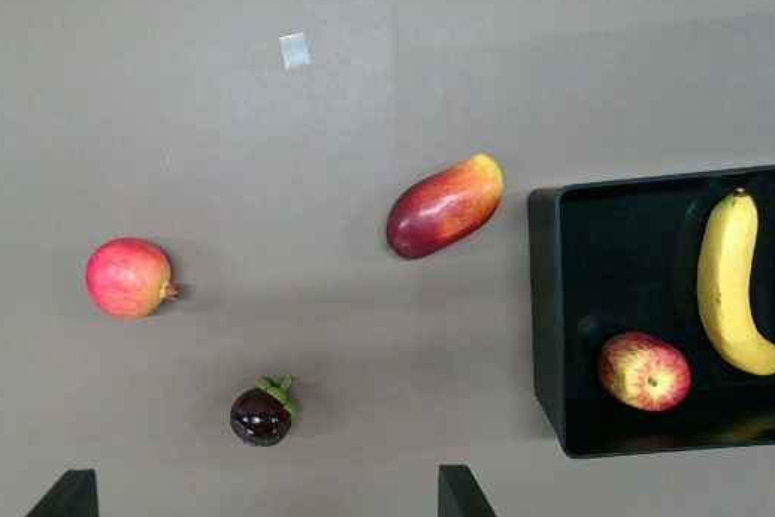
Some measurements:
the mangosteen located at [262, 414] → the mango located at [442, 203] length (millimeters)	263
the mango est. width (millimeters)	61
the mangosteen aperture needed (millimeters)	65
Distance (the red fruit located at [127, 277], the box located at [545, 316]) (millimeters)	382
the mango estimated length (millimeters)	117
